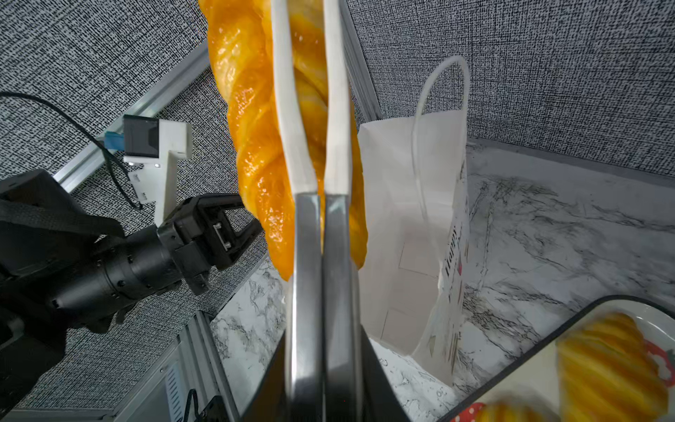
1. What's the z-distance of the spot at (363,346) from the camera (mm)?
78 mm.
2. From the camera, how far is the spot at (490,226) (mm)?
421 mm.
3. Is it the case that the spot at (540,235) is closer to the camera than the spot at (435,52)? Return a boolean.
True
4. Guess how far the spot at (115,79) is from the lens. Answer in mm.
390 mm.
